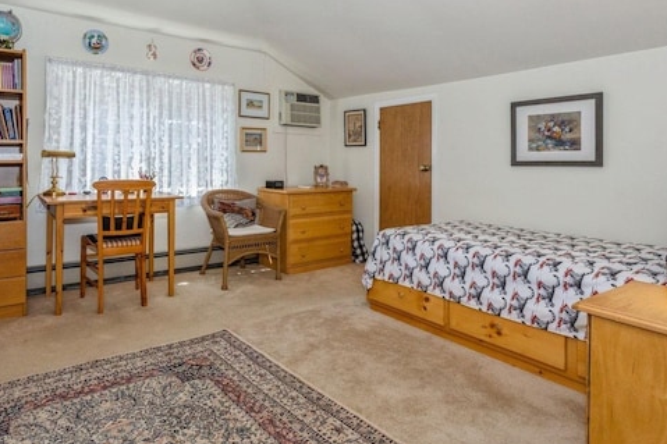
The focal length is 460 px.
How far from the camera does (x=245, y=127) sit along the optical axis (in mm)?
4871

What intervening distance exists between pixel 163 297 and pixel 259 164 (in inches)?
75.7

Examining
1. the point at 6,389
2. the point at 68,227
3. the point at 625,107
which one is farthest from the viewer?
the point at 68,227

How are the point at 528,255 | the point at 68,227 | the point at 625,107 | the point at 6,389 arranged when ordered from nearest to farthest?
1. the point at 6,389
2. the point at 528,255
3. the point at 625,107
4. the point at 68,227

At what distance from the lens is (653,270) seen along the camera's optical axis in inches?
90.5

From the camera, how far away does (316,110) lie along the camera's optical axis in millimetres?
5396

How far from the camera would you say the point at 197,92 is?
4.47 m

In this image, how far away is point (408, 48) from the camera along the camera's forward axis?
13.0 feet

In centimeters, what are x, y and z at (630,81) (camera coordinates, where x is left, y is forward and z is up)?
(-197, 322, 95)

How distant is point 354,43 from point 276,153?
155 centimetres

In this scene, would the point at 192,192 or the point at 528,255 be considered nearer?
the point at 528,255

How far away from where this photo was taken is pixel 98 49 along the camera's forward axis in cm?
383

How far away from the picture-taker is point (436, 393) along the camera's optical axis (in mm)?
2263

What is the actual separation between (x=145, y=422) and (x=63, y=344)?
1.13 m

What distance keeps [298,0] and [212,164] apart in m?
1.79

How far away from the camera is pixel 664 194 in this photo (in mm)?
3117

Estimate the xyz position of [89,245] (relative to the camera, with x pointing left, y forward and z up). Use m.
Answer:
(1.86, 3.40, -0.18)

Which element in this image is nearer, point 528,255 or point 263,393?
point 263,393

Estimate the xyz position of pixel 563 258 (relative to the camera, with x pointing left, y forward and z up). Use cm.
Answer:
(-121, 256, -19)

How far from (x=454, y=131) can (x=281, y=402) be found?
3.08 m

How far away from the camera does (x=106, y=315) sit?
321cm

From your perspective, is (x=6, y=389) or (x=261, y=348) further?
(x=261, y=348)

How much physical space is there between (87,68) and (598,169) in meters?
4.13
